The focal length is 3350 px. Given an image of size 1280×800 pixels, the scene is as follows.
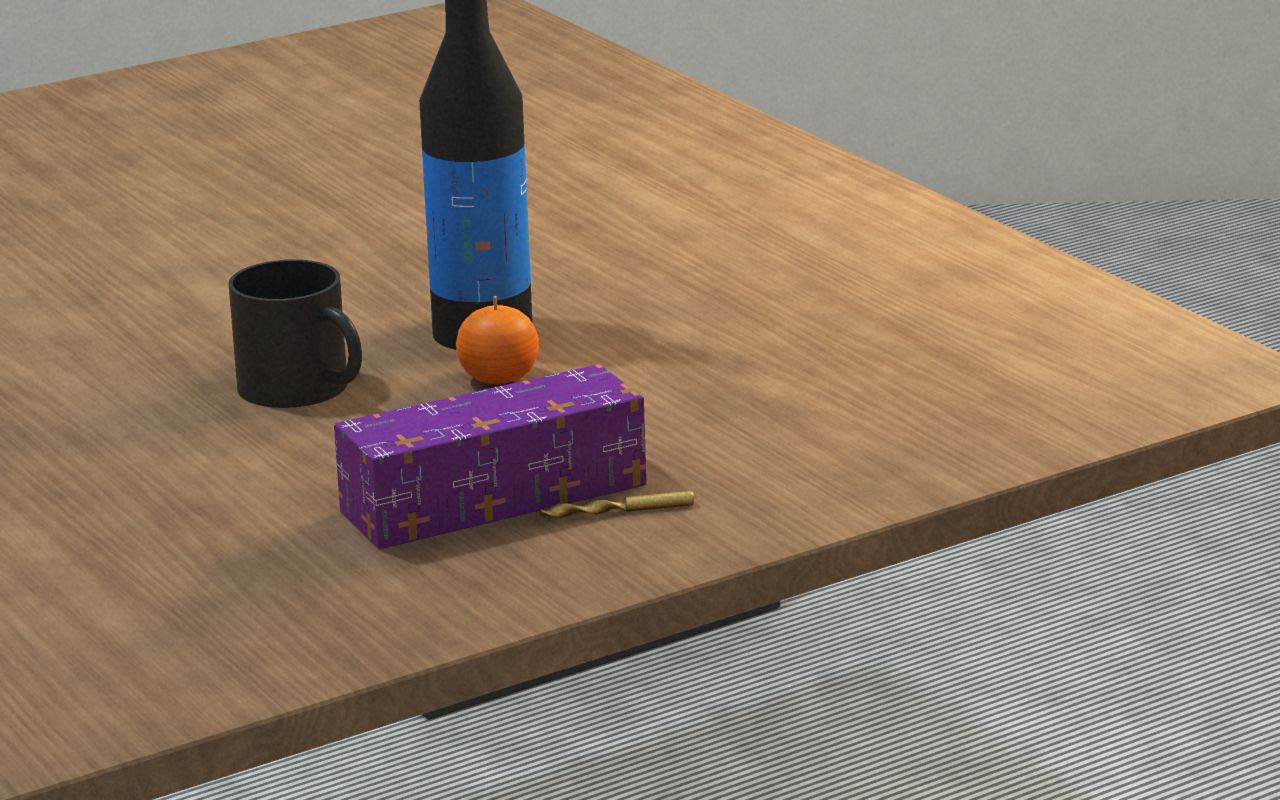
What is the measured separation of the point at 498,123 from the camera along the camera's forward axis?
7.984ft

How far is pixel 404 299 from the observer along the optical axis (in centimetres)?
259.9

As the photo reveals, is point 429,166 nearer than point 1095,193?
Yes

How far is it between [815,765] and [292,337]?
1.550m

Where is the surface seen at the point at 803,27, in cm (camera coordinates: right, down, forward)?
(26.1, -59.4, 533.6)

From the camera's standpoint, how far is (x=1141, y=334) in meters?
2.494

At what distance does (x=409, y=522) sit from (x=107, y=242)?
25.15 inches

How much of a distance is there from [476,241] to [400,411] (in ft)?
0.853

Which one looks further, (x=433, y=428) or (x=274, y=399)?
(x=274, y=399)

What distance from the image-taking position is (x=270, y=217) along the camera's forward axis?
109.25 inches

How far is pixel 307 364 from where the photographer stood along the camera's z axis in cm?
240.4

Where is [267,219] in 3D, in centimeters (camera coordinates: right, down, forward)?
(-30.8, -14.9, 277.1)

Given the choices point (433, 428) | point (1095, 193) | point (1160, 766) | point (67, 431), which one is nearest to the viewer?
point (433, 428)

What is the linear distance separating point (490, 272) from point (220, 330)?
227 millimetres

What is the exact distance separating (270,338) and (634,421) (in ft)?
0.988

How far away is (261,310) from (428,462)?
258 millimetres

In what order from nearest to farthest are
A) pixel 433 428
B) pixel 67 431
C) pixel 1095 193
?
pixel 433 428
pixel 67 431
pixel 1095 193

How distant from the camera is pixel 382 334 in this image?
253.5cm

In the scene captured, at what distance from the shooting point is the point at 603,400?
2245 millimetres

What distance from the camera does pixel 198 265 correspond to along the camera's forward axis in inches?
105.46

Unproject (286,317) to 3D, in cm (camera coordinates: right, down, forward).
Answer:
(-25.2, -5.9, 238.5)

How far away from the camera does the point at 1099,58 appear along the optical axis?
534.7 centimetres

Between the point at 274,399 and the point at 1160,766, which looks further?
the point at 1160,766
